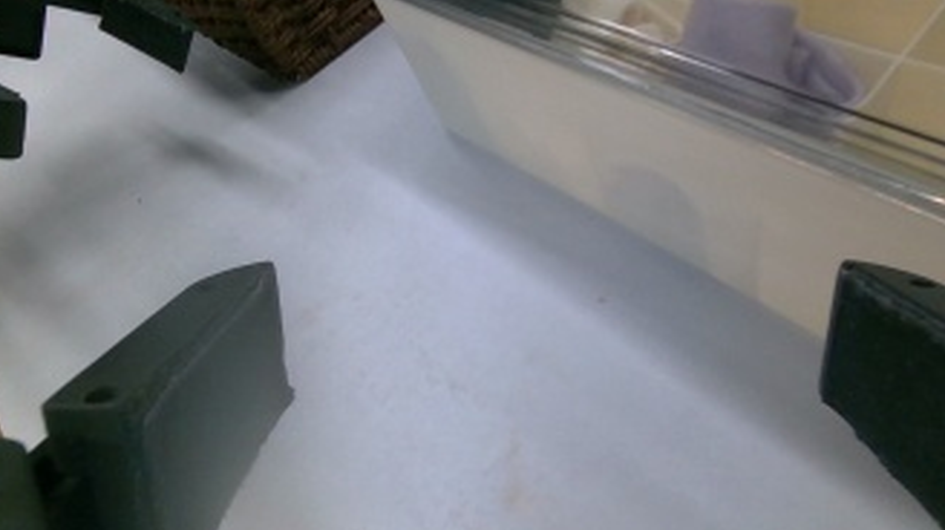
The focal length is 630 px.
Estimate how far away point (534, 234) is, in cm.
22.6
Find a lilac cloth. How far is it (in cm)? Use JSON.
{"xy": [741, 33], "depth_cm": 17.4}
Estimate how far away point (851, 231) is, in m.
0.133
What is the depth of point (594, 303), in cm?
20.2
